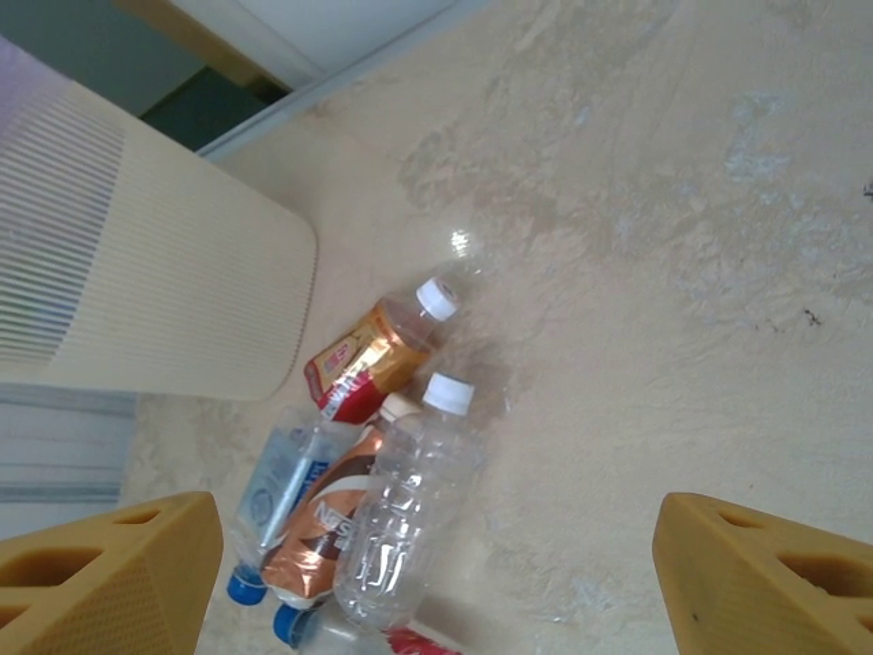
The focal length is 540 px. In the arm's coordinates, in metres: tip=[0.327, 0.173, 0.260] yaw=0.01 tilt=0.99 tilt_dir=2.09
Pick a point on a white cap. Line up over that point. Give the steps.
White cap: pixel (446, 395)
Going straight down, the gripper lands at: (722, 519)
Gap right in the image ≈ -0.143 m
Gap up in the image ≈ 0.077 m
Image right, in the arm's axes = (cos(yaw), sin(yaw)) = (cos(0.01), sin(0.01)) = (1.000, 0.010)
Image up, in the arm's axes = (-sin(yaw), cos(yaw)) = (-0.010, 1.000)
Move = gap right × image right + gap up × image up = -0.143 × (1.000, 0.010) + 0.077 × (-0.010, 1.000) = (-0.144, 0.076) m
New position = tip + move = (0.327, 0.173) + (-0.144, 0.076) = (0.183, 0.249) m
Length of the move = √((-0.144)² + 0.076²) = 0.163 m
Already lined up (within 0.02 m)? 0.163 ≥ 0.02, so no
